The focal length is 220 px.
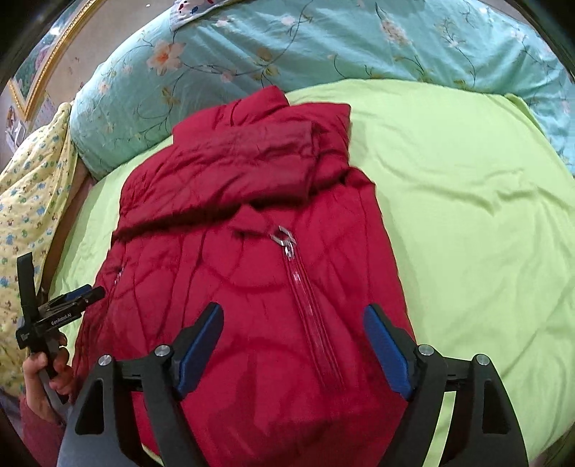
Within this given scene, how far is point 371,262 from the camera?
0.524 feet

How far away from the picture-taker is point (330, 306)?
0.17 m

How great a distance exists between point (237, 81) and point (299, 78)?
0.476 ft

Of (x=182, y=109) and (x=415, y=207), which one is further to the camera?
(x=182, y=109)

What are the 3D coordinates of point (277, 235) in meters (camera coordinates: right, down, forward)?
(-0.015, -0.012, 0.235)

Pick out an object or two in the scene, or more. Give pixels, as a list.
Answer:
- long turquoise floral-print quilt (323, 46)
- pale yellow patterned cloth (28, 215)

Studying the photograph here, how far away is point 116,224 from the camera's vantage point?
429 millimetres

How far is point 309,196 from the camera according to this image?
248 mm

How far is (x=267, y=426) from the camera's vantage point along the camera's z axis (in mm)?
117

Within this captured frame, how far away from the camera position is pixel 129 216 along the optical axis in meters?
0.30

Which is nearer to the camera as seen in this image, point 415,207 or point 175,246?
point 415,207

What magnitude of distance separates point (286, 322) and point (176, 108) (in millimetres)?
576

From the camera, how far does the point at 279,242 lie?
0.23m

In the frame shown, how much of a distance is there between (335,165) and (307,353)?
0.20 m

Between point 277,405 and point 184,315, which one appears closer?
point 277,405

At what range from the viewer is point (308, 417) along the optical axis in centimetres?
11.8

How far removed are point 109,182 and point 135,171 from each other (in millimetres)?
387

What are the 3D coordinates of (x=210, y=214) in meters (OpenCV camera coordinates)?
(-0.105, -0.041, 0.273)
